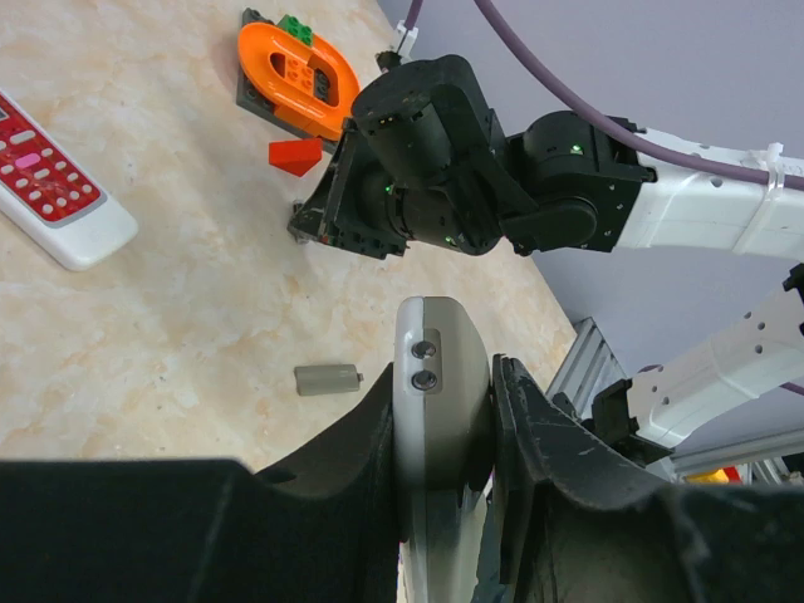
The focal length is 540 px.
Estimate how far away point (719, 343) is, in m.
0.47
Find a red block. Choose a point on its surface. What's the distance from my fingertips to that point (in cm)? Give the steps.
Where the fingertips would meet: pixel (457, 372), depth ≈ 14.9 cm
Red block: pixel (294, 156), depth ≈ 50.1 cm
Forward = object depth - fingertip depth = 50.1 - 14.9 = 35.2 cm
Right of the fingertips ≈ -15.1 cm
Down from the fingertips ≈ -15.3 cm
Straight-line distance = sqrt(forward^2 + right^2 + down^2) = sqrt(35.2^2 + (-15.1)^2 + (-15.3)^2) = 41.2 cm
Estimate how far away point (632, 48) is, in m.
0.72
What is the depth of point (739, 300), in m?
0.79
